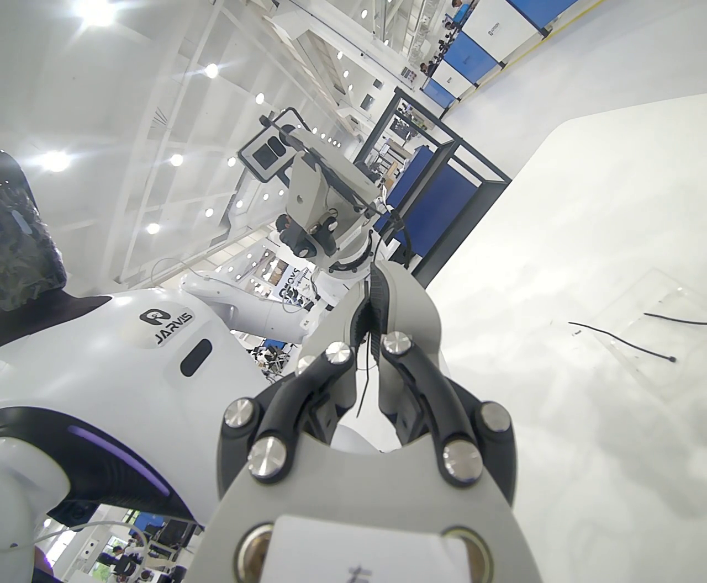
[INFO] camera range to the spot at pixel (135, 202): 391 cm.
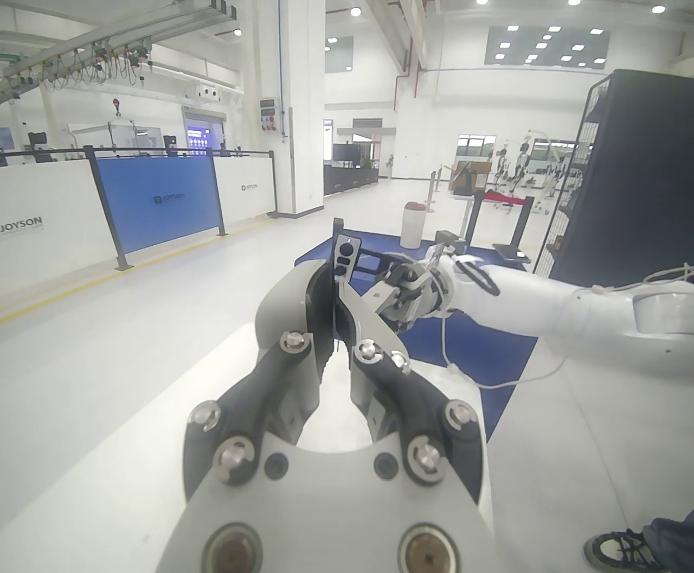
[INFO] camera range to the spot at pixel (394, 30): 525 cm.
